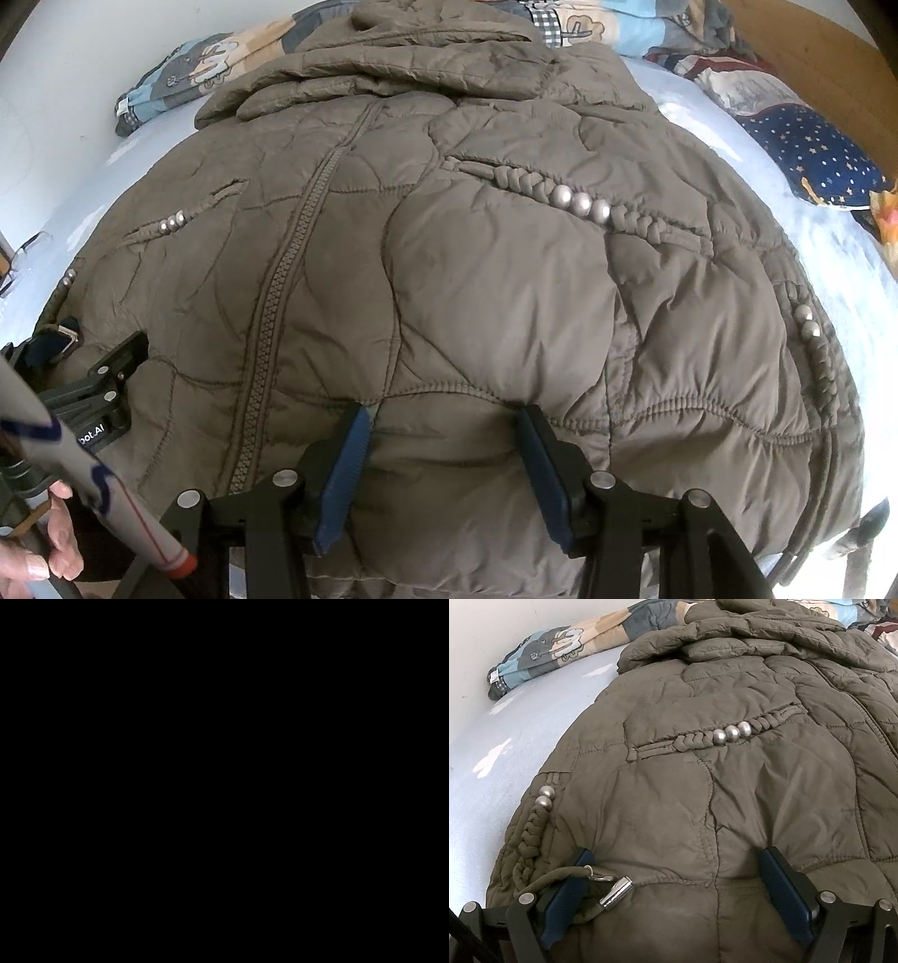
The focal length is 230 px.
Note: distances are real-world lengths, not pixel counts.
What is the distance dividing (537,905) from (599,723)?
0.152 metres

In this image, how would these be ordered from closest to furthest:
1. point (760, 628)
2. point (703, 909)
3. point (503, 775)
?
point (703, 909), point (760, 628), point (503, 775)

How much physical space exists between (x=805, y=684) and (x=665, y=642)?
0.584 feet

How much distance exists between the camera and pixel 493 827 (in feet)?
0.576

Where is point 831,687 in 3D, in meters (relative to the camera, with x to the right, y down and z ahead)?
(0.146, -0.089, 0.162)

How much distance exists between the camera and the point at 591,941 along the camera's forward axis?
7.8 cm

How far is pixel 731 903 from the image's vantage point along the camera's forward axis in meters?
0.084

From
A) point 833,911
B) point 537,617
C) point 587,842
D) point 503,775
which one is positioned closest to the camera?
point 833,911

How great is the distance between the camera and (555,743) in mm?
251

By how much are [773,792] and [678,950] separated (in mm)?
86

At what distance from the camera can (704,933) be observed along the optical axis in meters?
0.077

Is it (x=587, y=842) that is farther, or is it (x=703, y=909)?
(x=587, y=842)

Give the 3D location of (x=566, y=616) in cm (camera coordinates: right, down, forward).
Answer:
(-58.5, -90.8, 90.1)

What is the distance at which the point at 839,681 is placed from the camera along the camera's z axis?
6.84 inches

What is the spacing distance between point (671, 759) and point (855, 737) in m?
0.129

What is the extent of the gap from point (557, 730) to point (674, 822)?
0.805 ft

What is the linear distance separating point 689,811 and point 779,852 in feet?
0.157

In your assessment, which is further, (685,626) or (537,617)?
(537,617)

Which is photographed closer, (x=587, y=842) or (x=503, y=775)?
(x=587, y=842)

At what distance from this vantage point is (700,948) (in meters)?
0.072

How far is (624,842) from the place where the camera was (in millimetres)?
104

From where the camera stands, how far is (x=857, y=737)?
11.7 centimetres

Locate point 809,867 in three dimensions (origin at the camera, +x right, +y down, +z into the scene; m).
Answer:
(0.061, 0.038, 0.083)
